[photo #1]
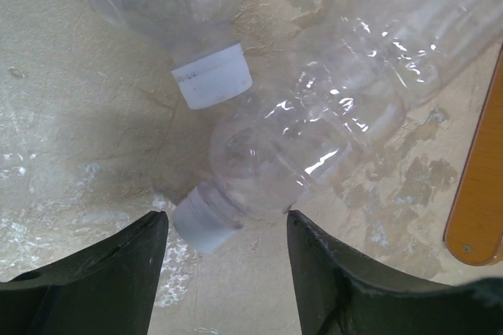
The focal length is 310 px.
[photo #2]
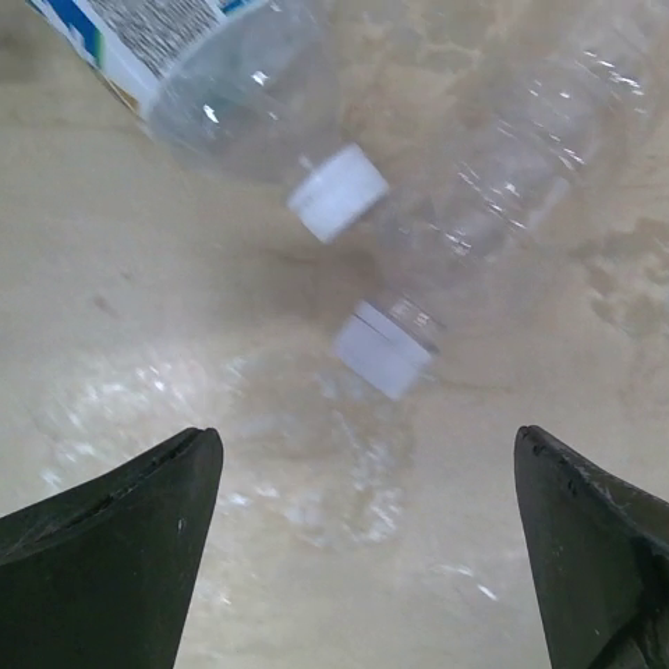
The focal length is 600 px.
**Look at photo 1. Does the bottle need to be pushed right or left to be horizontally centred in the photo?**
Left

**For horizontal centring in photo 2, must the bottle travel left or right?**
Left

